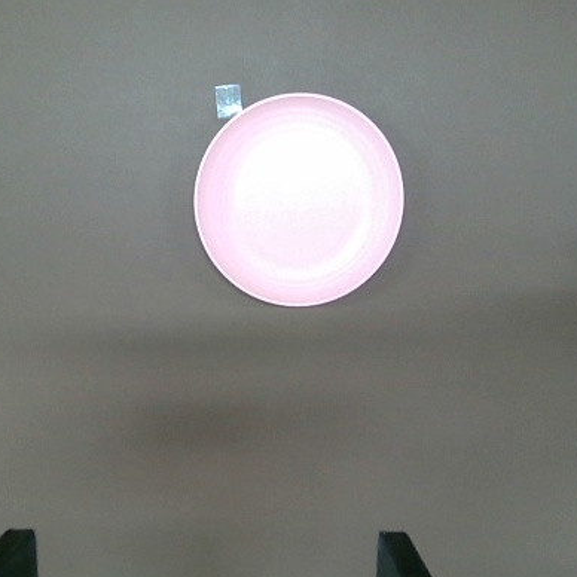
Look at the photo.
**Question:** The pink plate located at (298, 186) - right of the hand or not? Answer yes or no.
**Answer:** Yes.

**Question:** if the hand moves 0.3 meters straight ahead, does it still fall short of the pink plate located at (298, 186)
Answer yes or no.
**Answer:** Yes.

